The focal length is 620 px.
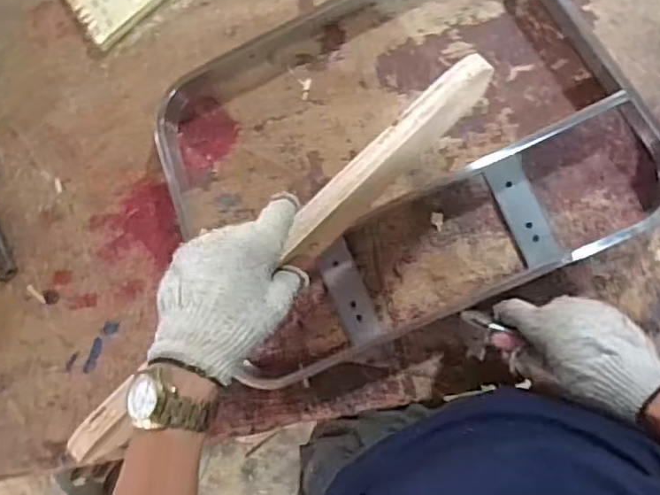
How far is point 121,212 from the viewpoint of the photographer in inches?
27.03

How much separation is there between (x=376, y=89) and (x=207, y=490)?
3.421 ft

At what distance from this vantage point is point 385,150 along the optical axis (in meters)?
0.459

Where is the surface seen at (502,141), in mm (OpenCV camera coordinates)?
(175, -109, 621)

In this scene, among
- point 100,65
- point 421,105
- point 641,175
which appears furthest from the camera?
point 100,65

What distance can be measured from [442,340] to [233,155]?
294mm

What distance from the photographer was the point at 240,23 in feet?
2.185

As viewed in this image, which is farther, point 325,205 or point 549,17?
point 549,17

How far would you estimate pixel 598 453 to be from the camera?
0.420m

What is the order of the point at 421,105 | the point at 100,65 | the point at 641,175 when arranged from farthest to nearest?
the point at 100,65
the point at 641,175
the point at 421,105

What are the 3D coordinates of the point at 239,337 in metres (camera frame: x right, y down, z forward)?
(-0.061, 0.059, 0.422)

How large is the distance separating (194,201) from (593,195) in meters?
0.408

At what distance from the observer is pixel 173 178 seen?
63.9 centimetres

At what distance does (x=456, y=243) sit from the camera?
2.057ft

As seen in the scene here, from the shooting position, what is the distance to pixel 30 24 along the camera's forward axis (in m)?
0.698

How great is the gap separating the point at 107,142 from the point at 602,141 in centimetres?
52.6

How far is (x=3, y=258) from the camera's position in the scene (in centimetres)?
70.1

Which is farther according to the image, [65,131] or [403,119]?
[65,131]

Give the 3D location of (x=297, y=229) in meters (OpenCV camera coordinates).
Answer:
(-0.024, -0.015, 0.464)

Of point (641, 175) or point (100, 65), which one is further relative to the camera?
point (100, 65)

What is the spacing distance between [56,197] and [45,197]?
0.012 meters

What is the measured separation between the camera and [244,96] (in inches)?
26.15

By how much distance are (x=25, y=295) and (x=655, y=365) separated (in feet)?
2.054
